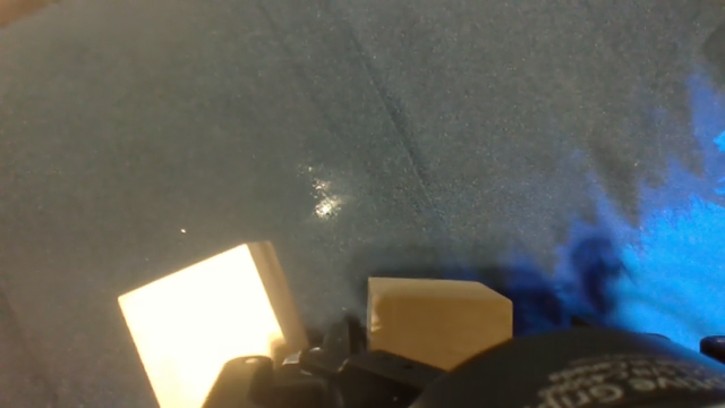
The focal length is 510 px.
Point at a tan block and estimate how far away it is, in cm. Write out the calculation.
Position in the image: (438, 321)
Opposite edges: (368, 321), (511, 328)
Size in the image = √((511 − 368)² + (328 − 321)²) = 143 px
Physical size ≈ 6.0 cm
Distance from the camera = focal length × physical size ÷ size in the image = 510 × 6.0 ÷ 143 = 21.4 cm
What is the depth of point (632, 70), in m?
0.286
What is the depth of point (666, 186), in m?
0.283
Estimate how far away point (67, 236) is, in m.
0.271
